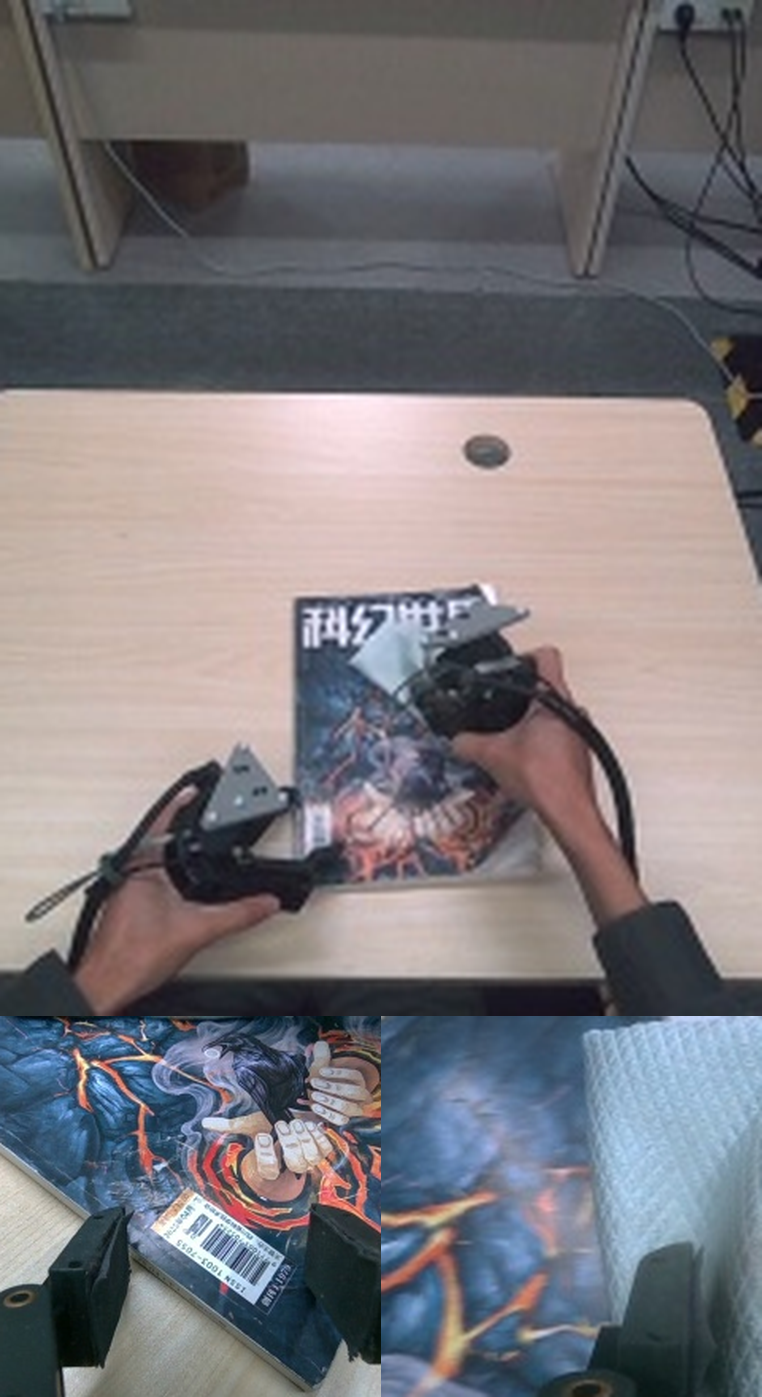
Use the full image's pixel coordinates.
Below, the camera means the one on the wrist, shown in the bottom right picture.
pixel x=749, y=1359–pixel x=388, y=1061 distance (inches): 4.7
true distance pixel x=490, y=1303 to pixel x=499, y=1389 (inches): 0.7
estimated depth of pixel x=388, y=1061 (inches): 6.3
